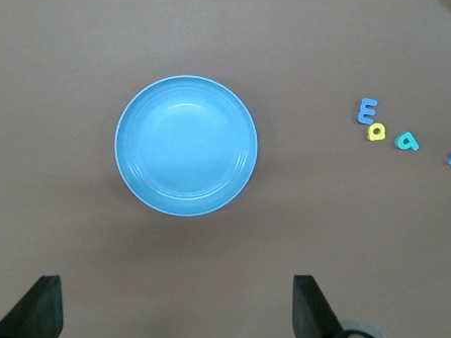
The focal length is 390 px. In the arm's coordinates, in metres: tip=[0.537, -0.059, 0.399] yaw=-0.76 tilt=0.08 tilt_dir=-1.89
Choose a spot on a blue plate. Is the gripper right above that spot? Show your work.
Blue plate: at (185, 137)
Going straight down, the gripper lands at: (186, 135)
Gap right in the picture ≈ -0.002 m
Gap up in the picture ≈ -0.002 m
Picture right, in the arm's axes = (cos(yaw), sin(yaw)) = (cos(-0.76), sin(-0.76)) = (0.725, -0.689)
Picture up, in the arm's axes = (-sin(yaw), cos(yaw)) = (0.689, 0.725)
Move = gap right × picture right + gap up × picture up = -0.002 × (0.725, -0.689) + (-0.002) × (0.689, 0.725) = (-0.003, 0.000) m
New position = tip + move = (0.537, -0.059) + (-0.003, 0.000) = (0.534, -0.059) m
Length of the move = √((-0.003)² + 0.000²) = 0.003 m
Lined up (within 0.02 m)? 0.003 < 0.02, so yes
